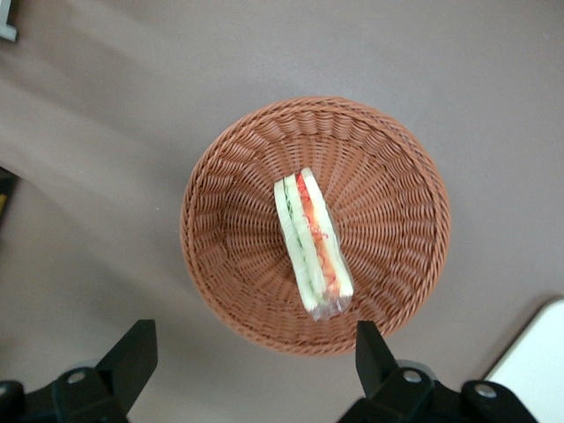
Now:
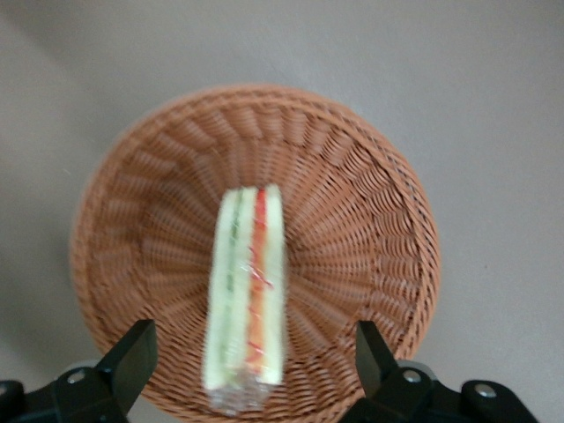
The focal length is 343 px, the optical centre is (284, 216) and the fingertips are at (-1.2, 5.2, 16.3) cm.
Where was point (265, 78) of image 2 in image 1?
[274, 94]
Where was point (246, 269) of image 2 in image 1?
[306, 229]
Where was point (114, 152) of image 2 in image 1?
[191, 182]
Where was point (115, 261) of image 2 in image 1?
[212, 258]
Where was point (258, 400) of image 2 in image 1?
[343, 309]
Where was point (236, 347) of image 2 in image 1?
[318, 279]
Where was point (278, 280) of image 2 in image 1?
[331, 230]
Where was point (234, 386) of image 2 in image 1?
[324, 304]
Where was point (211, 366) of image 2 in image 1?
[305, 296]
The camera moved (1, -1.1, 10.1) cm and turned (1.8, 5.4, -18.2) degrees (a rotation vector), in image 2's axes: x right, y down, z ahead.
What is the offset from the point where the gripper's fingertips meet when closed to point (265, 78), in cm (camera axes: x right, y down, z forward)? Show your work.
In image 1: (274, 94)
Lens distortion: small
With the camera's turn undone = (274, 94) rotated by (-1.8, -5.4, 18.2) degrees = (279, 104)
Shift in y = 104 - 78 = 26 px
Pixels from centre = 104 - 216 = -112 px
Depth = (focal length * move down - pixels from centre * move ahead) / shift = (343 * (-1.1) - (-112) * 10.1) / 26 = (-377.3 - (-1131.2)) / 26 = 753.9 / 26 = 29.0 cm
Right of the camera = (x - centre x) * depth / focal length = (265 - 284) * 29.0 / 343 = -1.6 cm
Down from the camera = (y - centre y) * depth / focal length = (78 - 216) * 29.0 / 343 = -11.7 cm
Offset = (right, down, depth) - fingertips = (-1.6, -11.7, 29.0) - (-1.2, 5.2, 16.3) = (-0.4, -16.9, 12.7) cm
Between the fingers? no
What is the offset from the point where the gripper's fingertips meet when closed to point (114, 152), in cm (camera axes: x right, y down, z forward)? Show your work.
In image 1: (191, 182)
Lens distortion: small
With the camera's turn undone = (191, 182) rotated by (-1.8, -5.4, 18.2) degrees = (170, 159)
Shift in x = 170 - 114 = 56 px
Pixels from centre = 170 - 284 = -114 px
Depth = (focal length * move right - pixels from centre * move ahead) / shift = (343 * 1 - (-114) * 10.1) / 56 = (343 - (-1151.4)) / 56 = 1494.4 / 56 = 26.7 cm
Right of the camera = (x - centre x) * depth / focal length = (114 - 284) * 26.7 / 343 = -13.2 cm
Down from the camera = (y - centre y) * depth / focal length = (152 - 216) * 26.7 / 343 = -5.0 cm
Offset = (right, down, depth) - fingertips = (-13.2, -5.0, 26.7) - (-1.2, 5.2, 16.3) = (-12.0, -10.2, 10.4) cm
Between the fingers? no
